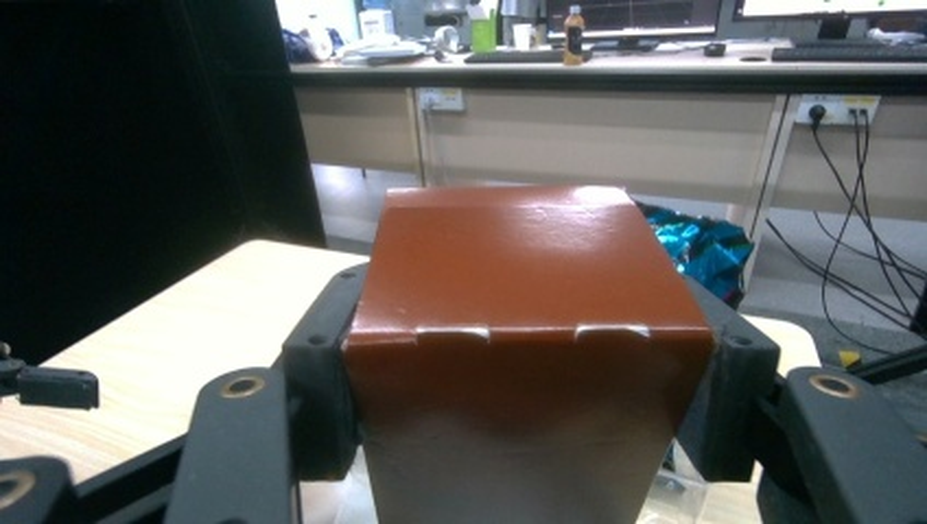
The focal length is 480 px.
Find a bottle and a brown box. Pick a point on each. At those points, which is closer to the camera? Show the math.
Bottle: at (573, 25), depth ≈ 141.0 cm
Brown box: at (530, 348), depth ≈ 6.7 cm
Depths: 6.7 < 141.0
Closer to the camera: brown box
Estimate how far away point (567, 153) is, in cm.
161.8
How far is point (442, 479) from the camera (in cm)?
8.5
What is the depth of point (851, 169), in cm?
130.7
